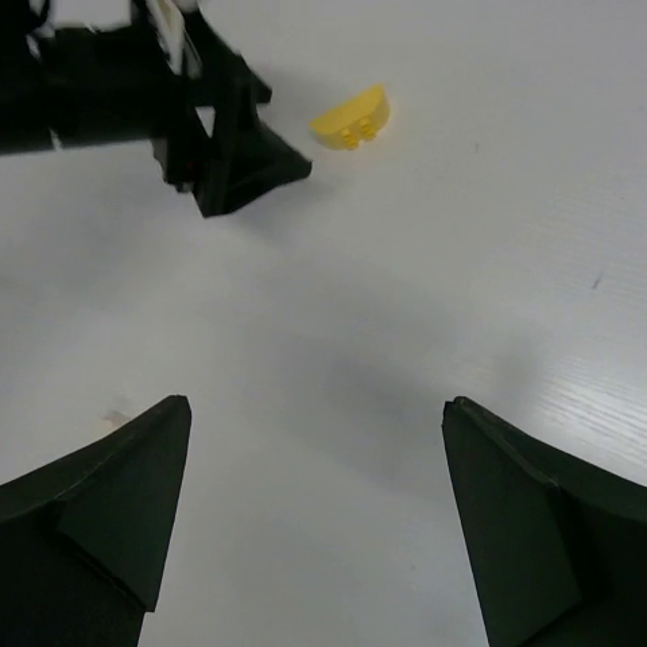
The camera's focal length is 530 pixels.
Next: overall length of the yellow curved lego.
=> approximately 0.059 metres
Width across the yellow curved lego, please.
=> approximately 0.032 metres
